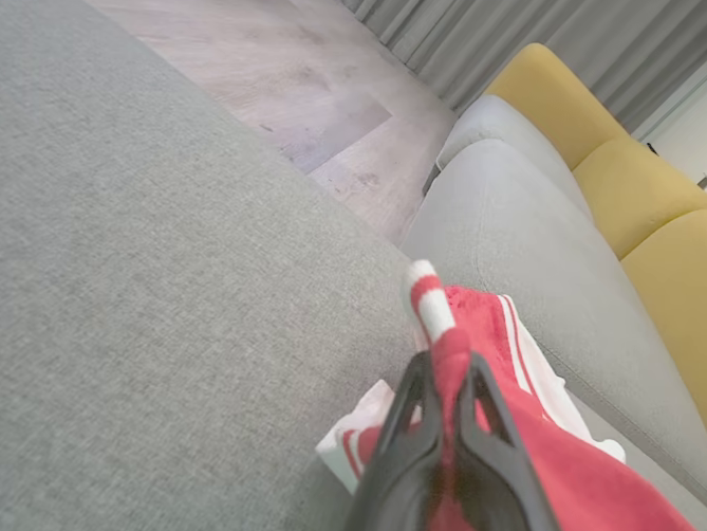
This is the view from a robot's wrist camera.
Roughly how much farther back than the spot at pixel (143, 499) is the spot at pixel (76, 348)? Close to 2.5 cm.
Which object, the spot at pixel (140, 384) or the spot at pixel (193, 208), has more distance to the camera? It's the spot at pixel (193, 208).
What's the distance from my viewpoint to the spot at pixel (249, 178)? Around 32.5 cm.
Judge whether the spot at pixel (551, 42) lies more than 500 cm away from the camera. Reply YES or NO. NO.
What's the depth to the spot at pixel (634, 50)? 319.3 cm or so.
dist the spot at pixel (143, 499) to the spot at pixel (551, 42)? Roughly 373.5 cm.
